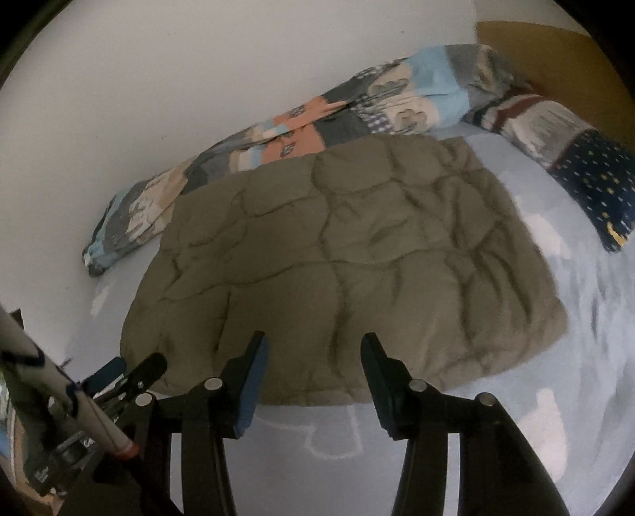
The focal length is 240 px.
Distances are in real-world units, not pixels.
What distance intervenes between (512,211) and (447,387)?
181mm

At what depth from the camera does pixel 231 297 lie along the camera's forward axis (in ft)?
0.714

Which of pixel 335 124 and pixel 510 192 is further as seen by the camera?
pixel 335 124

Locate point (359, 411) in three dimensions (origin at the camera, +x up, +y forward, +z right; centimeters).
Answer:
(-13.0, 19.9, 4.4)

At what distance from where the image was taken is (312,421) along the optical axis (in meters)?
0.206

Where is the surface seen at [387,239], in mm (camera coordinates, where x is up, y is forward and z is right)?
(29, 199, 64)

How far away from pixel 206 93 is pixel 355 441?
3.987ft

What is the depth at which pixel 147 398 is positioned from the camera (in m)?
0.063

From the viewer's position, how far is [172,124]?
848mm

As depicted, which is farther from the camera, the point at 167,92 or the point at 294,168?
the point at 167,92

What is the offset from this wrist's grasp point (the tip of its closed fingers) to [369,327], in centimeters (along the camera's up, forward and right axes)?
(-0.4, 4.3, 4.1)

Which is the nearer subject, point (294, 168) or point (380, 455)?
point (380, 455)

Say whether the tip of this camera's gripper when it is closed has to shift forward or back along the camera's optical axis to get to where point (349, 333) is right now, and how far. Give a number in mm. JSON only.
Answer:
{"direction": "forward", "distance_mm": 45}

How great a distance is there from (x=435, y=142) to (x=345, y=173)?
141 millimetres

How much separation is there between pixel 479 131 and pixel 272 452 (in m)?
0.830

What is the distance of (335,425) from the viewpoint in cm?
19.7

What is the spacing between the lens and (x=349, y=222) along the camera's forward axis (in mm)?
219

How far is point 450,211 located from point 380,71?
2.000 ft

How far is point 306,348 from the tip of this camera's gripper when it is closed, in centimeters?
5.3

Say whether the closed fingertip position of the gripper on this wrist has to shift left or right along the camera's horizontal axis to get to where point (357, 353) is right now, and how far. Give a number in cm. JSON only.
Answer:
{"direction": "right", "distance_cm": 3.1}

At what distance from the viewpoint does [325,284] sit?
7.75 inches

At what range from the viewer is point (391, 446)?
16.7 centimetres

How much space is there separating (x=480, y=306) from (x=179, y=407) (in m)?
0.198

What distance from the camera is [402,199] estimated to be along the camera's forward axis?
0.719 ft

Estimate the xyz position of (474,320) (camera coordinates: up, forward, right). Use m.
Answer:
(-0.036, 0.152, 0.123)

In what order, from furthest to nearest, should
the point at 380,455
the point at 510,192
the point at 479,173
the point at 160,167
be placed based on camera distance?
the point at 160,167
the point at 510,192
the point at 479,173
the point at 380,455

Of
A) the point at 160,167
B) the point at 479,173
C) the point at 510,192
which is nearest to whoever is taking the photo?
the point at 479,173
